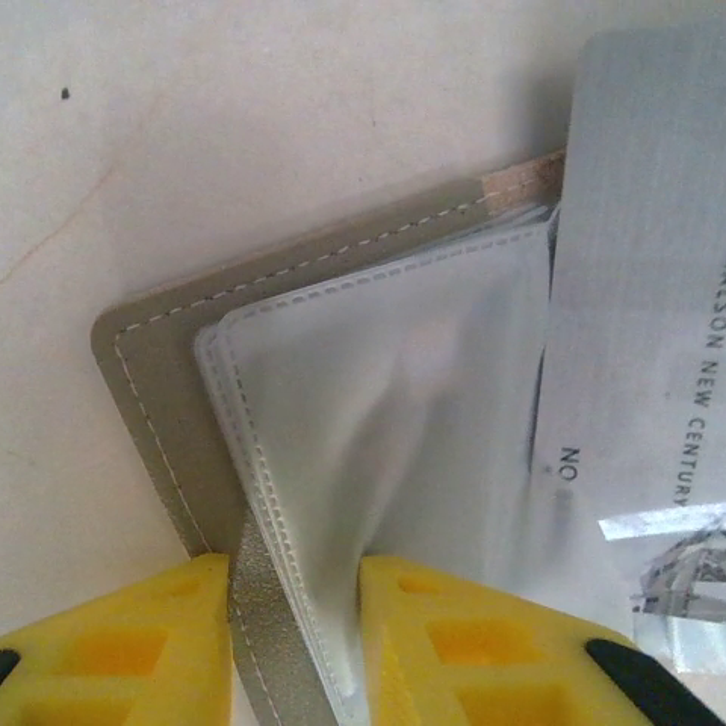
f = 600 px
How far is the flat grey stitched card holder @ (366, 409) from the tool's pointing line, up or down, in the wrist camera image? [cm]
Up 3.0 cm
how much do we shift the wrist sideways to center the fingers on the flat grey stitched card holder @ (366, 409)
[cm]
Right 0.9 cm
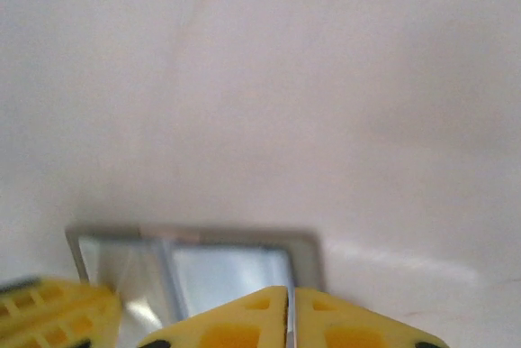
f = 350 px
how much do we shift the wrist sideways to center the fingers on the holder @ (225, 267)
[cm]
Left 3.3 cm
